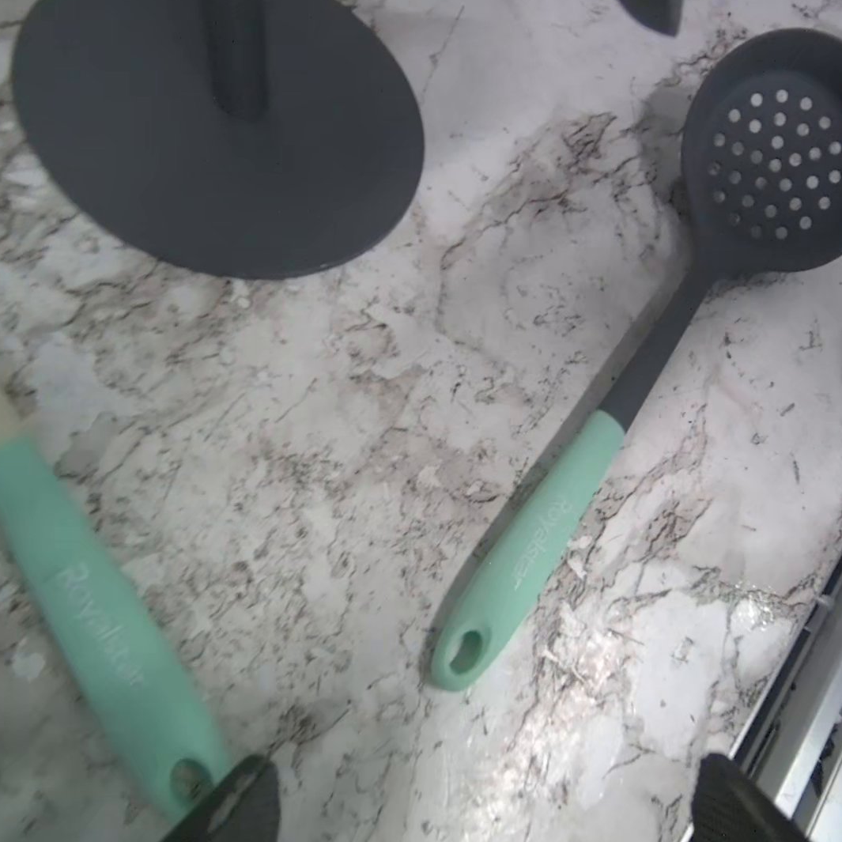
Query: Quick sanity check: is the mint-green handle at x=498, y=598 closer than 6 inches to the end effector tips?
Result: yes
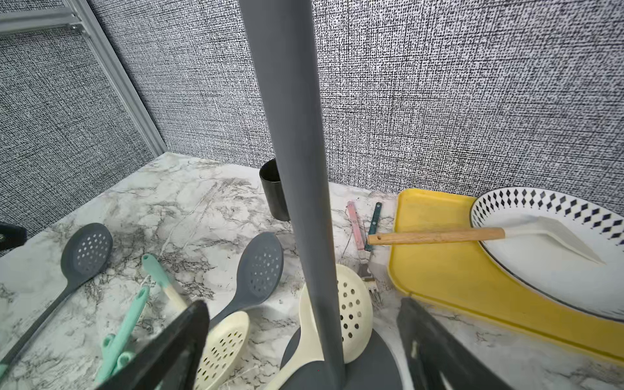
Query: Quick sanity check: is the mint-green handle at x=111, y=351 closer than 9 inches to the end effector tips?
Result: no
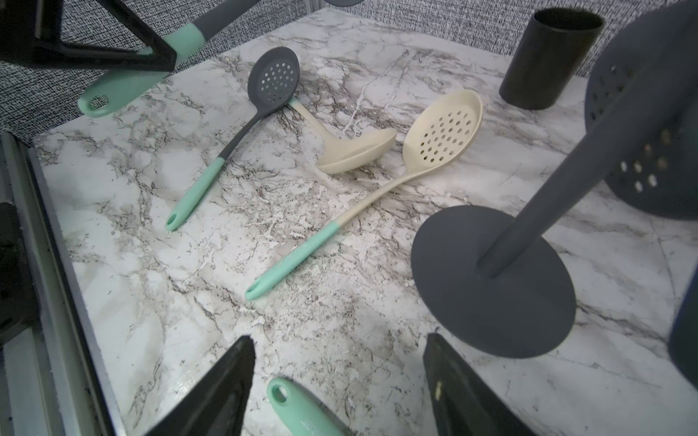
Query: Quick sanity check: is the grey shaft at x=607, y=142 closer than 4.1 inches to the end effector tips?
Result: no
